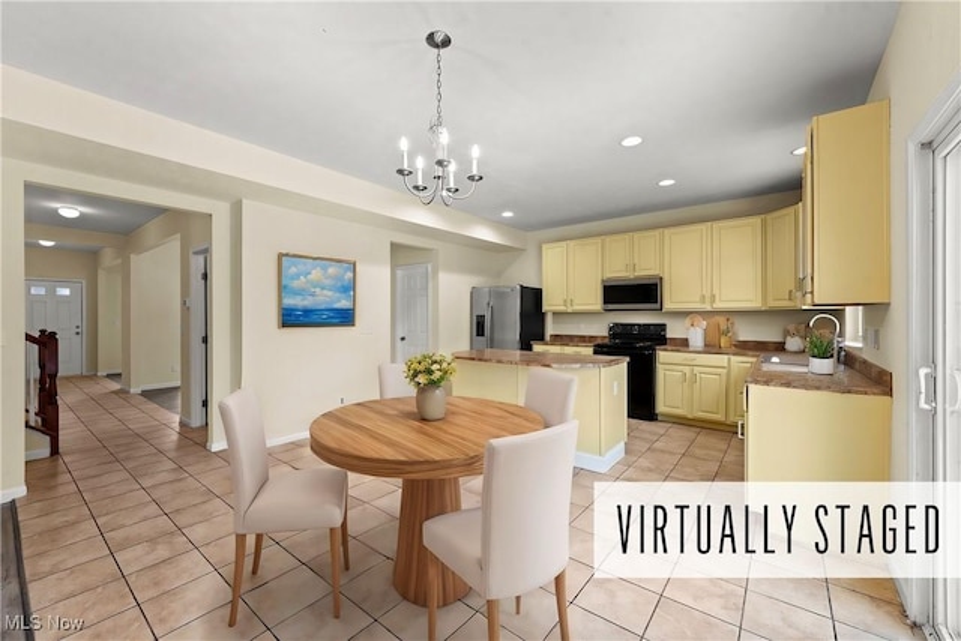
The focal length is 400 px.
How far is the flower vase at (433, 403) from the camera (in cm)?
195.8
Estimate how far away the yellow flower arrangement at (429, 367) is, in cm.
196.1
